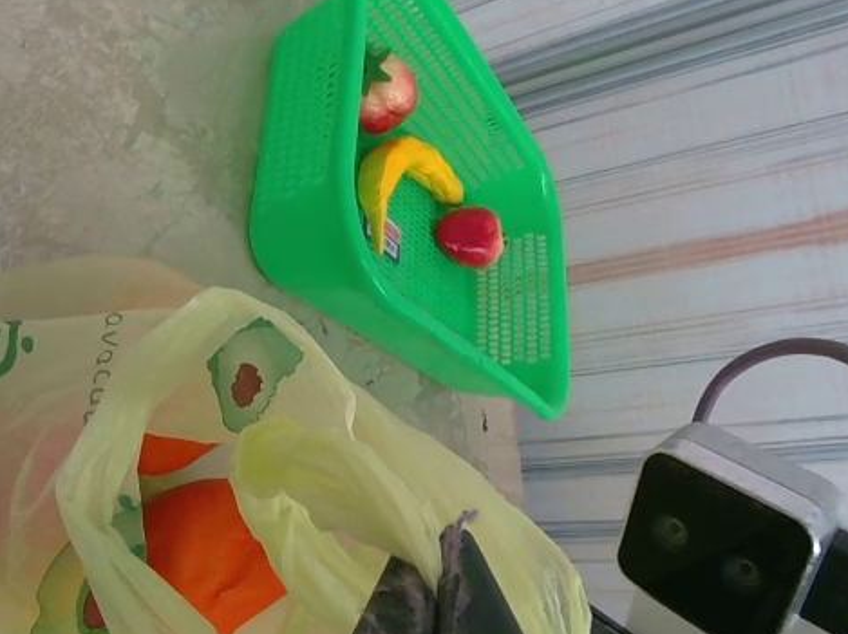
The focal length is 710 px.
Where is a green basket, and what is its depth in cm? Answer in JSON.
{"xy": [485, 333], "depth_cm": 68.4}
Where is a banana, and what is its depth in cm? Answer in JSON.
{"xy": [400, 158], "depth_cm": 55.2}
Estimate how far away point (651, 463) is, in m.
0.17
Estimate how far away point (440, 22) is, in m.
0.52
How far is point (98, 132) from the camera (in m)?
0.34
